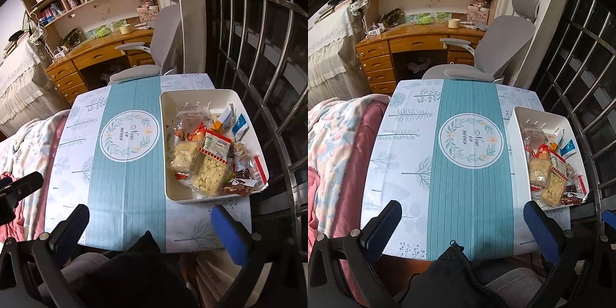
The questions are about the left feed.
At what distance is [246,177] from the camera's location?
0.291m

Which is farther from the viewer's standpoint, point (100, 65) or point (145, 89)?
point (100, 65)

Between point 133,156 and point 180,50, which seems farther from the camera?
point 180,50

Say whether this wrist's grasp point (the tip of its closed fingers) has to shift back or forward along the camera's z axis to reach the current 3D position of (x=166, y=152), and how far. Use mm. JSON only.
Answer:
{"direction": "forward", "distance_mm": 219}

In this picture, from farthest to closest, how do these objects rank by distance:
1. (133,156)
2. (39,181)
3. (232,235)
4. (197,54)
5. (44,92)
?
(44,92) → (197,54) → (133,156) → (39,181) → (232,235)

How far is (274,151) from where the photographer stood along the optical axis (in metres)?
0.341

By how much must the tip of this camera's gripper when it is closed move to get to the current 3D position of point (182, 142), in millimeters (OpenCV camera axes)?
(70, -71, 210)

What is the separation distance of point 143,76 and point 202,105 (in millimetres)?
326

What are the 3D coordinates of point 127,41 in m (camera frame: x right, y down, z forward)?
(-0.202, -0.908, 0.891)

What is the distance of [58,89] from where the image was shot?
127.2 cm

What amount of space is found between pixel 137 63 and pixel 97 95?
725mm

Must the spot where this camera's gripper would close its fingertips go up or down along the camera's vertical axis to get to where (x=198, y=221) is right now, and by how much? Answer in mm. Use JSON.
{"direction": "down", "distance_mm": 122}

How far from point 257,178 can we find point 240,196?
2.91 inches

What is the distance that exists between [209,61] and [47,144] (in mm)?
1101

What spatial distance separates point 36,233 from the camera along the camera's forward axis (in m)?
0.474

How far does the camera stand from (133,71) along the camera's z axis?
60.7cm

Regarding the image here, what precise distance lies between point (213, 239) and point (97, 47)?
140.8 centimetres

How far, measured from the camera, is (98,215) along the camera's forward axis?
0.366 meters

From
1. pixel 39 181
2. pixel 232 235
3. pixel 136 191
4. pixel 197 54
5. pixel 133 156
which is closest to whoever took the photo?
pixel 232 235

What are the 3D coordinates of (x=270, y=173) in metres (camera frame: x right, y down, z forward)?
(0.392, 0.057, 0.368)

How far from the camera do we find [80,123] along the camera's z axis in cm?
54.8

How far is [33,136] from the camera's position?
765mm

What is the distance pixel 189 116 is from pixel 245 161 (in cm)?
20.1

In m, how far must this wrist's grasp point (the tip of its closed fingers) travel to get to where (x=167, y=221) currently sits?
0.246

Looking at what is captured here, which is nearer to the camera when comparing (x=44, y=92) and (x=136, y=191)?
(x=136, y=191)

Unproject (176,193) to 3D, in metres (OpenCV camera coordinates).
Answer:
(0.059, 0.099, 0.352)

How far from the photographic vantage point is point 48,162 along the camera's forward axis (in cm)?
65.2
